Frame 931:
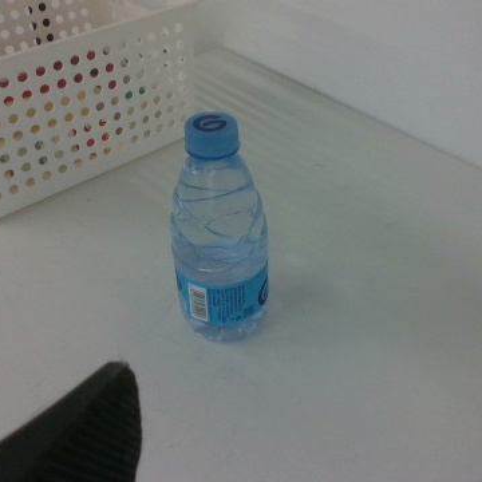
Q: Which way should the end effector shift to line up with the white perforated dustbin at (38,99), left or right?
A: left
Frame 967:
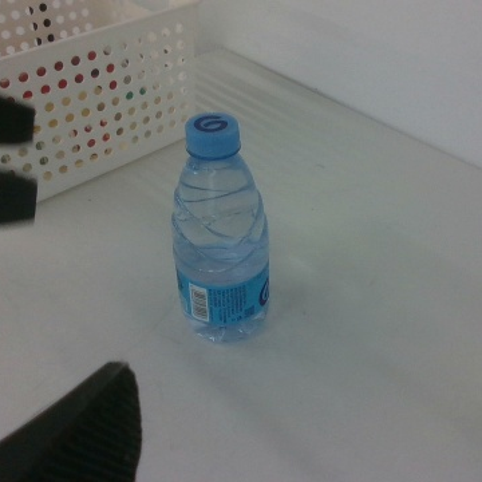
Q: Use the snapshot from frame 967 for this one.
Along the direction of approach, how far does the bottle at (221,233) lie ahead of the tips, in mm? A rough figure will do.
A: 251 mm or so.
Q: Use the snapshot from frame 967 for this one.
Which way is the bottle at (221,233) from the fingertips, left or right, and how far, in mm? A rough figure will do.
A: Something like 49 mm left.
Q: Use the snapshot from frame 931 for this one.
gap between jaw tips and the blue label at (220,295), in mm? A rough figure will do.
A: 282 mm from the fingertips.
